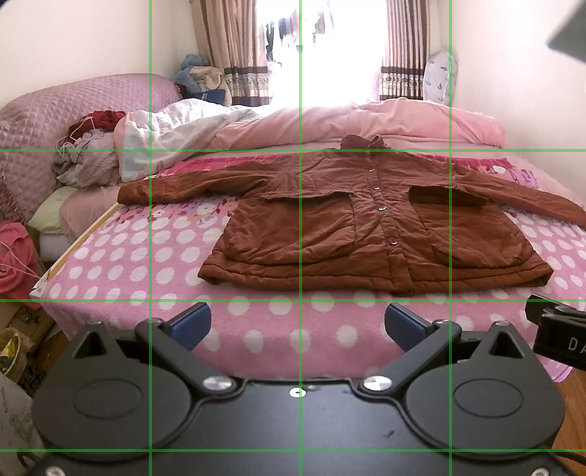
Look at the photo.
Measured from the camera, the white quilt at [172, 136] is 949 millimetres away.
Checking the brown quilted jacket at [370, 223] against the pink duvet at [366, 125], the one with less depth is the brown quilted jacket.
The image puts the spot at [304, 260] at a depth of 390 millimetres.
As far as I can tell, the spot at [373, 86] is 2560 millimetres from the camera.
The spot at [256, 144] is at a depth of 1006 millimetres.
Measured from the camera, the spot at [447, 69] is 2014 millimetres away.
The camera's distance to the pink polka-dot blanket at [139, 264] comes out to 440 millimetres.
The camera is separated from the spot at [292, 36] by 2619 millimetres.
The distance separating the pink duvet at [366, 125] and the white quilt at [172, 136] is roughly 790 millimetres.
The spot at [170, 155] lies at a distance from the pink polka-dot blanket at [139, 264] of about 604 millimetres.
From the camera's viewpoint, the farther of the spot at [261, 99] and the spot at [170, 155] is the spot at [261, 99].
